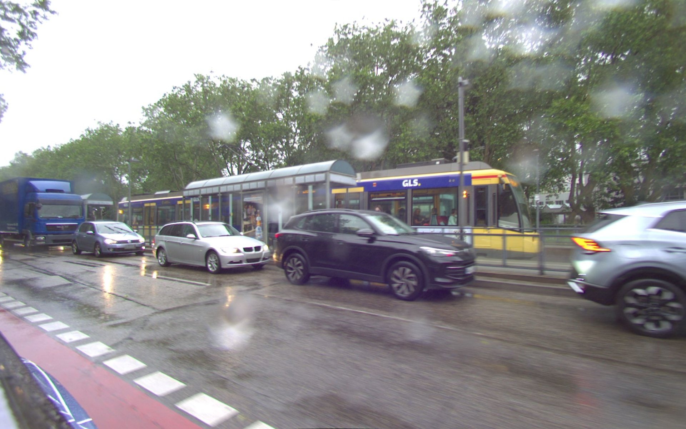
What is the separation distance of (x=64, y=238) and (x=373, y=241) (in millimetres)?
19266

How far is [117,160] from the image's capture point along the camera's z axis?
70.8 meters

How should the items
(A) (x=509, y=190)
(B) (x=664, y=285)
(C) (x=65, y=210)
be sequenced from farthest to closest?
(C) (x=65, y=210) > (A) (x=509, y=190) > (B) (x=664, y=285)

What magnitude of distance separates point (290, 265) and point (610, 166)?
23.9m

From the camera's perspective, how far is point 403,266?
636 centimetres

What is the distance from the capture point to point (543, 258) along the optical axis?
744 cm

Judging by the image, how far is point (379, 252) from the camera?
21.8ft

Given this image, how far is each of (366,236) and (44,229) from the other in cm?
1855

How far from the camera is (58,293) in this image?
290 inches

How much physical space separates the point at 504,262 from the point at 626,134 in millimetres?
18517

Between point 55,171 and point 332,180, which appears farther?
point 55,171

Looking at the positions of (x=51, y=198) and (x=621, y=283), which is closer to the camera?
(x=621, y=283)

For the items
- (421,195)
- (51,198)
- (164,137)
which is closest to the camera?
(421,195)

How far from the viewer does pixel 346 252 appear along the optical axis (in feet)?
22.8

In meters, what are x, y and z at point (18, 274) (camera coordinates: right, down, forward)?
(-9.47, 1.75, 10.59)

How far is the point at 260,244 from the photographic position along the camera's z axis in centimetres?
1035

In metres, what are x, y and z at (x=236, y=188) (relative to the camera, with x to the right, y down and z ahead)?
(-3.88, -0.92, 13.65)

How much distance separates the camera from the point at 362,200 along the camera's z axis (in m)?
13.5

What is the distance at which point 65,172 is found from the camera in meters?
69.0

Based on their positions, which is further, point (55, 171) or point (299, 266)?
point (55, 171)

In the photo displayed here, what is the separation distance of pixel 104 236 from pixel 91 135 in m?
68.5

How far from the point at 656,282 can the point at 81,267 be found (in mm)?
14294

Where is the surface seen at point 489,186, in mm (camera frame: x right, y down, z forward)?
(4687, -808, 11013)
